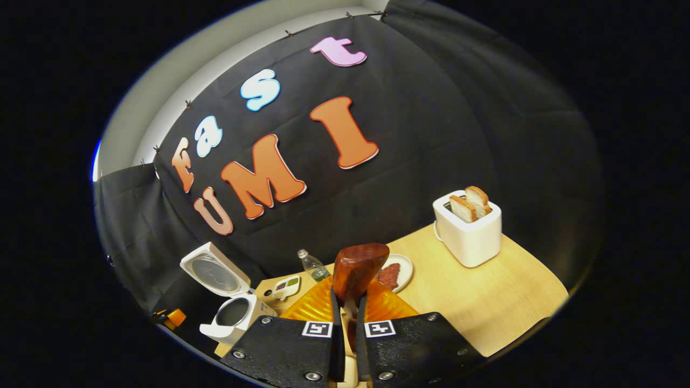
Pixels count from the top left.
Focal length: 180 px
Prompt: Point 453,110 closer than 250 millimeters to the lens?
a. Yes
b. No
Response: b

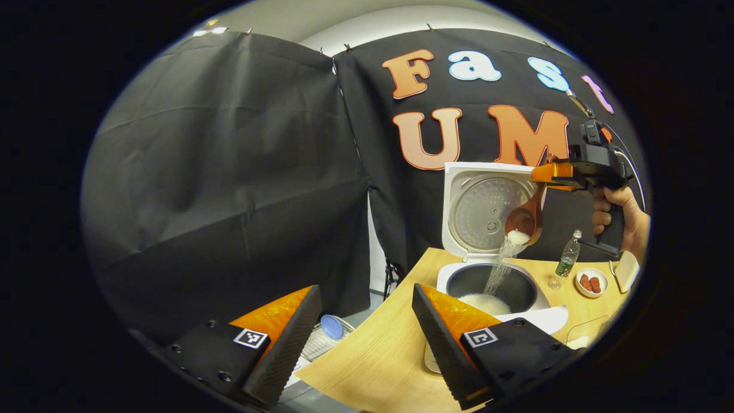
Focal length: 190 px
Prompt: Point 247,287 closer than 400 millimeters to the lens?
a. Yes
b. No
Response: b

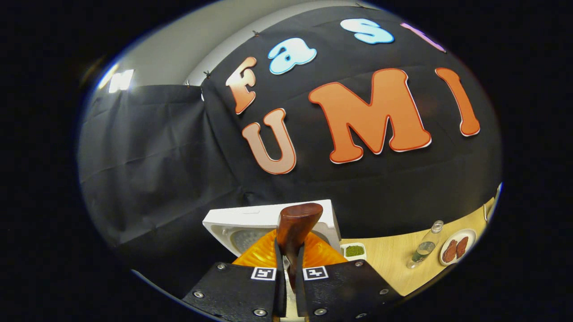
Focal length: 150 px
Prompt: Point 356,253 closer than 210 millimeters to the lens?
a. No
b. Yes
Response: a

